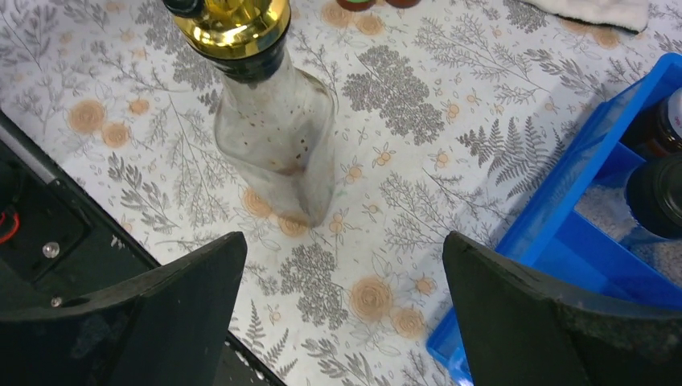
Prompt: In terms of distance to the camera, which is greater: the point at (x=96, y=280) or the point at (x=210, y=77)?
Response: The point at (x=210, y=77)

Prompt: Need the closer of the point at (x=138, y=363) and the point at (x=273, y=95) to the camera.
Response: The point at (x=138, y=363)

Prompt: Distance of the point at (x=565, y=248) relative to the point at (x=531, y=292) (meters)?
Response: 0.315 m

Prompt: Give the 3D distance separating the point at (x=210, y=77) and the point at (x=138, y=363). In meters, please.
Response: 0.370 m

